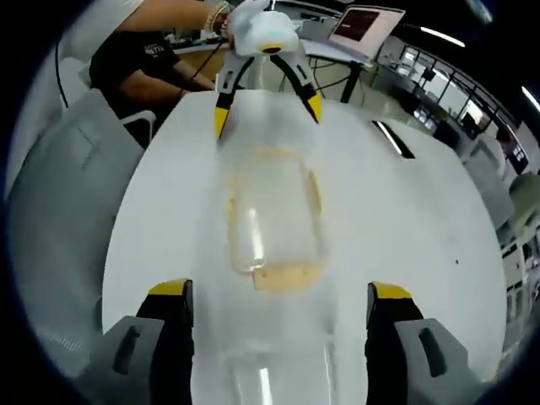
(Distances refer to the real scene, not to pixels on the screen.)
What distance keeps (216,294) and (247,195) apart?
12.5cm

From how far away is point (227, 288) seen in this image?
162 millimetres

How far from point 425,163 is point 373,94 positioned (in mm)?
3930

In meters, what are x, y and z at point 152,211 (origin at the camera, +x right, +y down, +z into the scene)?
(-0.161, 0.008, 0.192)

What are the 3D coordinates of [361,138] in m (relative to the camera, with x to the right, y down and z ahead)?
(0.191, -0.149, 0.349)

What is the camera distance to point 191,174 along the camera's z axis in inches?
9.11

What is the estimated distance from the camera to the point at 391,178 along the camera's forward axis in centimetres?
29.2

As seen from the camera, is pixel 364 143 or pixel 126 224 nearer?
pixel 126 224

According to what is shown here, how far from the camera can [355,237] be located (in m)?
0.21

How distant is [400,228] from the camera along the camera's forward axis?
9.12 inches

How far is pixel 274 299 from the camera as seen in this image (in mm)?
163

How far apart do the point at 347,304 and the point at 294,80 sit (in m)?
0.30

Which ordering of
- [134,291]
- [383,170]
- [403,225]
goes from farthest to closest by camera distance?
[383,170] > [403,225] > [134,291]

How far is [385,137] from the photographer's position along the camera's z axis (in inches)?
14.83

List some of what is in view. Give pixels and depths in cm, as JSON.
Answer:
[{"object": "container", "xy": [274, 224], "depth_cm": 20.8}]

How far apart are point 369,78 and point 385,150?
15.965ft

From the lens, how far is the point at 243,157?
0.26m

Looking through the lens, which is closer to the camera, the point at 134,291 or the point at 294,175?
the point at 134,291
